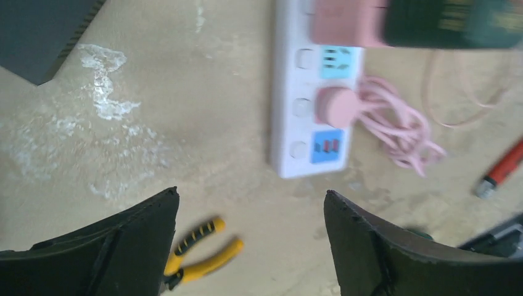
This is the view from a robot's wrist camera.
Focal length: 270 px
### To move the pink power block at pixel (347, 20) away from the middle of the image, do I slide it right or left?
right

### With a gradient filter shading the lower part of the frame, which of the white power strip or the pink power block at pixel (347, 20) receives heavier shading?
the white power strip

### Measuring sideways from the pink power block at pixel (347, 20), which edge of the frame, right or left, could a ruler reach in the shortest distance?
right

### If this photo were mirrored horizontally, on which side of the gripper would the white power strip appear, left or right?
left

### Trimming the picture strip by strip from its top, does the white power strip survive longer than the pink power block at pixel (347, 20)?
yes

